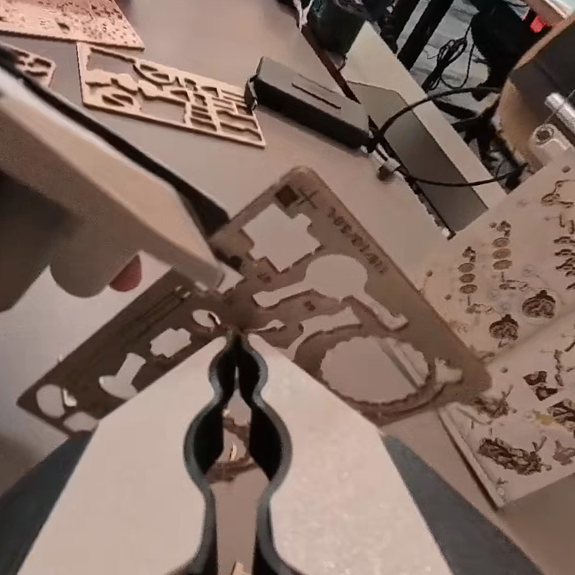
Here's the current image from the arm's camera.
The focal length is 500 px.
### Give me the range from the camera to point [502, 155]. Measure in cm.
238.0 cm

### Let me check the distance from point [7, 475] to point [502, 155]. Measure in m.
2.472 m

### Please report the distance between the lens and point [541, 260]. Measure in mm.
358 mm

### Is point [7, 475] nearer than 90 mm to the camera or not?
no

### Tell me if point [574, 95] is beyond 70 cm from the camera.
no

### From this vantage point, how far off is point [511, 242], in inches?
14.5 in

